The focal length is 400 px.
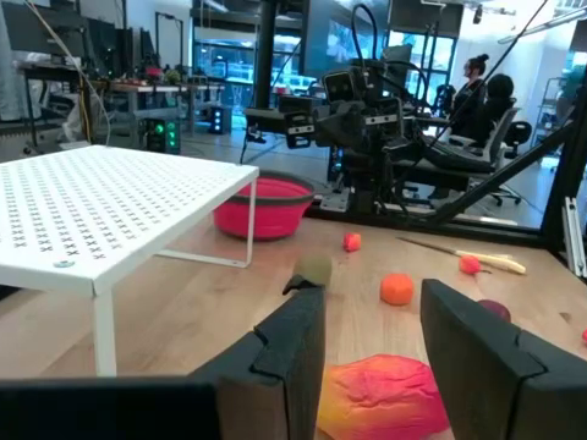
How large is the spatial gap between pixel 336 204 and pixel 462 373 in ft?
2.368

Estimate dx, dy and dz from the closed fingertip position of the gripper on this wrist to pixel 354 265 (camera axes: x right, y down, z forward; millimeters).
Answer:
(68, 47, 467)

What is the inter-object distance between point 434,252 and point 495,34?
4265 mm

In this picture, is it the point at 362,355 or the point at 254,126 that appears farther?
the point at 254,126

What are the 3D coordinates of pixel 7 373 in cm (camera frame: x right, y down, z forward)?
(-22.4, 12.2, 33.4)

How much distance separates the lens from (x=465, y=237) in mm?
731

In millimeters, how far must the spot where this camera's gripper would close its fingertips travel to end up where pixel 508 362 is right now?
50

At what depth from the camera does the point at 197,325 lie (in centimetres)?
41.2

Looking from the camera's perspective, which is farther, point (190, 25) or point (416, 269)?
point (190, 25)

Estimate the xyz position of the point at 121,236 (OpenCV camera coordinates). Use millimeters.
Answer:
(-109, 11, 265)

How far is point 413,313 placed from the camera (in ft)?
1.512

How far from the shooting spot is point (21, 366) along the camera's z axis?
34.1 cm

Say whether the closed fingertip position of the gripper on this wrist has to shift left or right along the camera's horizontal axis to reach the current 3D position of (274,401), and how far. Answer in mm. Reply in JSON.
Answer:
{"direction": "left", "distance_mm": 24}

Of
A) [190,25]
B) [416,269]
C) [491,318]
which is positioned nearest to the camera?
[491,318]

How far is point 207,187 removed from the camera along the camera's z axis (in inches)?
15.48

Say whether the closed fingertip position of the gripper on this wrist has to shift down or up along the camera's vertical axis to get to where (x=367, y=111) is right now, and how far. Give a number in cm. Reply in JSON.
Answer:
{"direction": "up", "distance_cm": 18.3}

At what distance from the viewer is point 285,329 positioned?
0.247 ft

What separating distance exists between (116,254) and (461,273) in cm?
49.7

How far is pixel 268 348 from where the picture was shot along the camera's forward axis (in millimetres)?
68

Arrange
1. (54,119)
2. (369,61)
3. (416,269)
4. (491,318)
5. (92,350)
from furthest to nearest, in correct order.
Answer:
(54,119), (369,61), (416,269), (92,350), (491,318)

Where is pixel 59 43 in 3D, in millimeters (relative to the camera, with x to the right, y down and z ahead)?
(-2221, -1689, 4021)

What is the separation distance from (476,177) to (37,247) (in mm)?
1048

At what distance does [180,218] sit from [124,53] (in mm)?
5055

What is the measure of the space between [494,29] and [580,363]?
15.808 ft

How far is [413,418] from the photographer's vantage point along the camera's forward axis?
10.18 inches

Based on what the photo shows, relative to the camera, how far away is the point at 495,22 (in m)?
3.909

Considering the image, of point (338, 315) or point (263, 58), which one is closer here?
point (338, 315)
